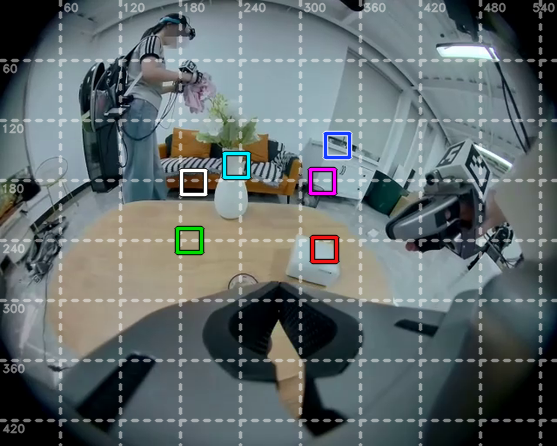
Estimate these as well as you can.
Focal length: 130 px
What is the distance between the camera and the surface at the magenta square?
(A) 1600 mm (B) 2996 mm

A

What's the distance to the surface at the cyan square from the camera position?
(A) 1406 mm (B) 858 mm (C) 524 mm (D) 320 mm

D

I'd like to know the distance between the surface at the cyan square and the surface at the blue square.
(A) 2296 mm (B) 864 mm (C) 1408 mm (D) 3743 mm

A

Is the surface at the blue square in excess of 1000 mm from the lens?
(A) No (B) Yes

B

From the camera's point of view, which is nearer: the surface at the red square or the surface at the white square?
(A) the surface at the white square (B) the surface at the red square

B

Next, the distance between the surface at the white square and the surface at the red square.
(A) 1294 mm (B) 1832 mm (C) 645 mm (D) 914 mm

A

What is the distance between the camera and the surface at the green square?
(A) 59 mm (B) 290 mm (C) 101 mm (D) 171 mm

B

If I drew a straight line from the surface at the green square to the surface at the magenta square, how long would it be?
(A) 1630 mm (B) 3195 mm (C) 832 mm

A

